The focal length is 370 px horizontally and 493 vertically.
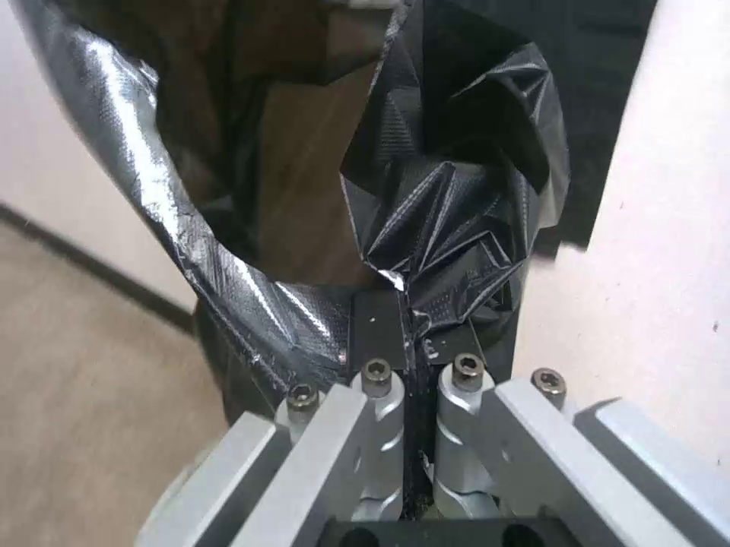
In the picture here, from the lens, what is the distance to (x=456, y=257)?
12.8cm

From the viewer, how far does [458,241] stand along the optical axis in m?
0.129

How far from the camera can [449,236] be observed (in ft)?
0.422

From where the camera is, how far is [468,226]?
13.0cm

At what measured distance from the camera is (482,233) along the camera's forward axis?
12.9 centimetres
